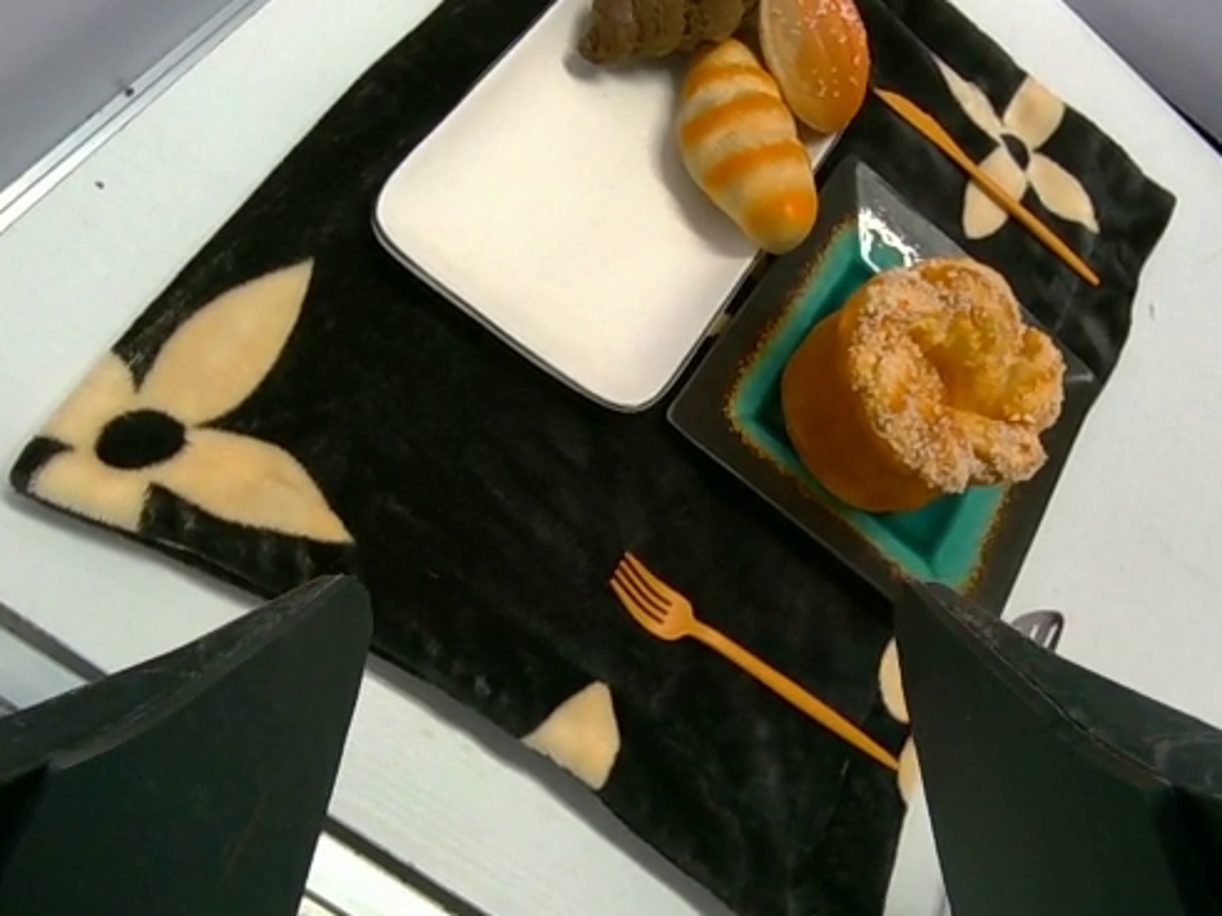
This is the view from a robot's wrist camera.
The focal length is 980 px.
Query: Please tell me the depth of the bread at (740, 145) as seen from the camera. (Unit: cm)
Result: 47.1 cm
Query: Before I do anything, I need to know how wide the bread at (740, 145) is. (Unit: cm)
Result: 5.7 cm
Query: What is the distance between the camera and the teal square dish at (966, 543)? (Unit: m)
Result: 0.525 m
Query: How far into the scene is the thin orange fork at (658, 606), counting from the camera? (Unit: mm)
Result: 448 mm
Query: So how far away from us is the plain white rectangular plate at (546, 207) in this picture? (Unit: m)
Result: 0.468 m
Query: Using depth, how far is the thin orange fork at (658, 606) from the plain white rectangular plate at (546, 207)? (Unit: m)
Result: 0.197 m
